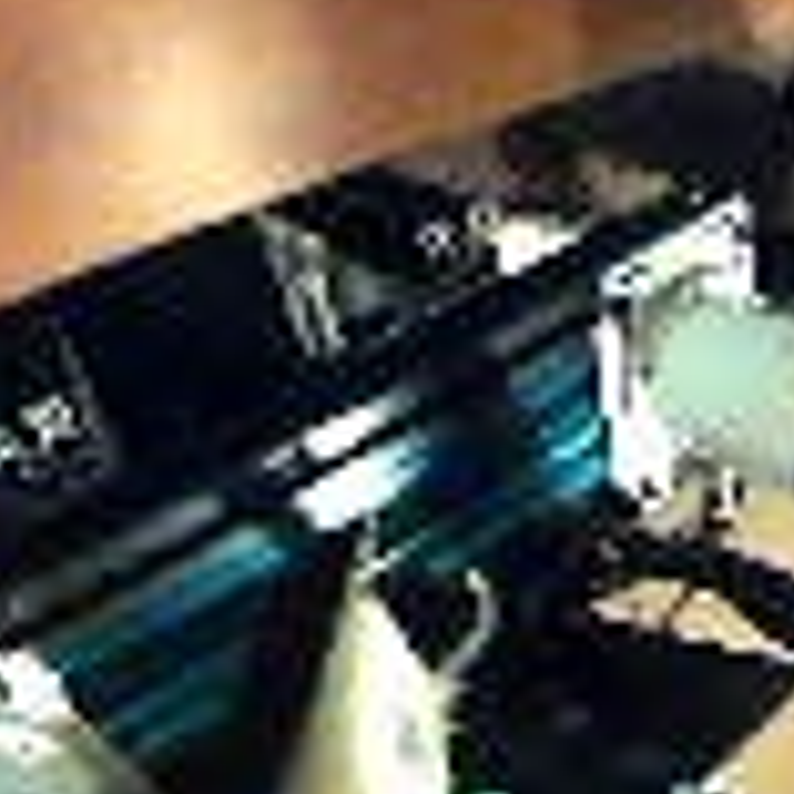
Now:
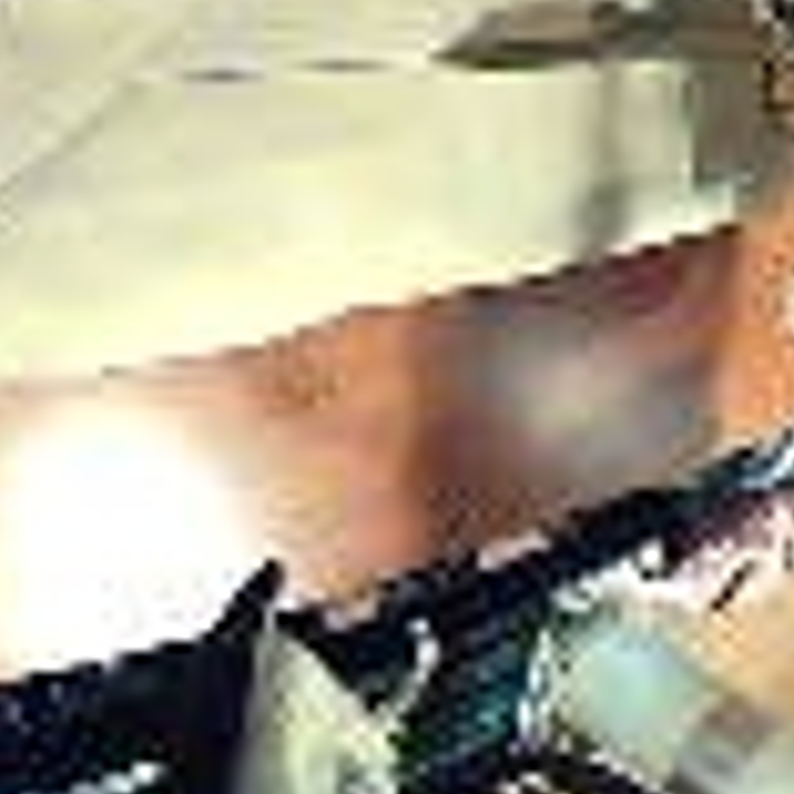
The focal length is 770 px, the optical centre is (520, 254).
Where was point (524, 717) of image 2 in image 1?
[615, 450]
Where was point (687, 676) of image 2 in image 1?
out of view
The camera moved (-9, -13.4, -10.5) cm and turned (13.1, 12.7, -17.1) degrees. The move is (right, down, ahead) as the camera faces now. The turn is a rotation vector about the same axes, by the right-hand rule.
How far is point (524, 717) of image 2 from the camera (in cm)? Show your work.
Match in image 1: (615, 450)
Lens distortion: too large to triangulate
Estimated depth ≈ 52.6 cm
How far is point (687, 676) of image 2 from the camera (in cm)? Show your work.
Match in image 1: out of view, so can't triangulate
Estimated depth ≈ 50.2 cm
